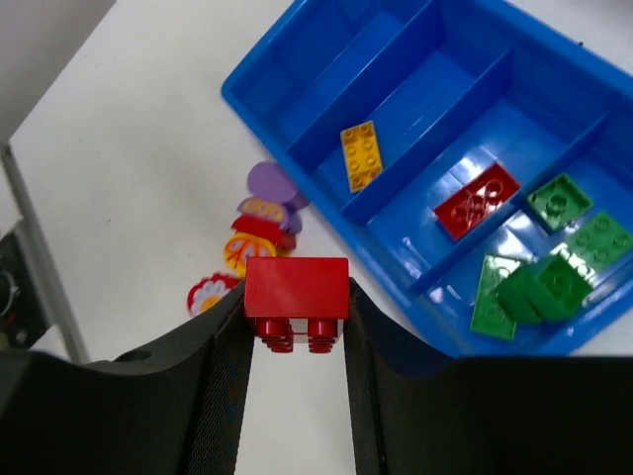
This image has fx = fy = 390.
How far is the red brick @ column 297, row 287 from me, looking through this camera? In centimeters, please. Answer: 11.7
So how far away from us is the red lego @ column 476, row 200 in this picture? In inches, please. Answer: 12.3
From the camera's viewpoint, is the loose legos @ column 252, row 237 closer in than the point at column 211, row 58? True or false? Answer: True
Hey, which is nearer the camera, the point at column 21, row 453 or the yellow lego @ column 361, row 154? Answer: point at column 21, row 453
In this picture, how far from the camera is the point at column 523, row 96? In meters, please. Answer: 0.319
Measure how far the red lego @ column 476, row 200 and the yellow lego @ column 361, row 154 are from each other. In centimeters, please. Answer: 11.0
